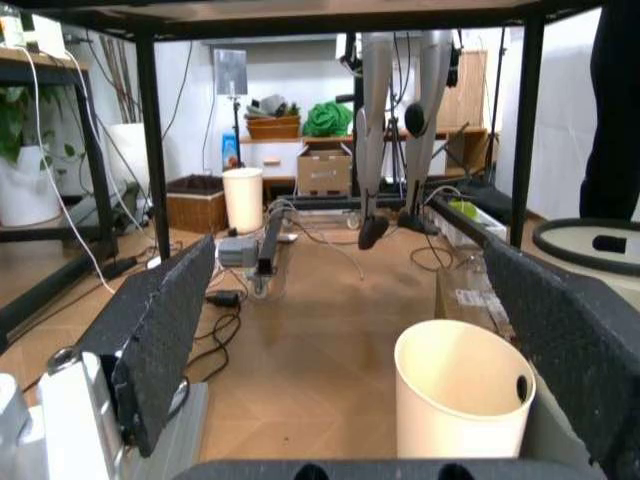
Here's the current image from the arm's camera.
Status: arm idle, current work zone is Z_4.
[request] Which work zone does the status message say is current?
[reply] The current work zone is Z_4.
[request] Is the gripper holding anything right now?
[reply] No, it's holding nothing.
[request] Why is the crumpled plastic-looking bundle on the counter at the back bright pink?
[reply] It's green, not pink.
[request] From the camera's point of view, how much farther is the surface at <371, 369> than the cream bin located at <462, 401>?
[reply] 0.320 m
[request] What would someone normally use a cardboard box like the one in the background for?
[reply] It's normally used for storing or shipping things.
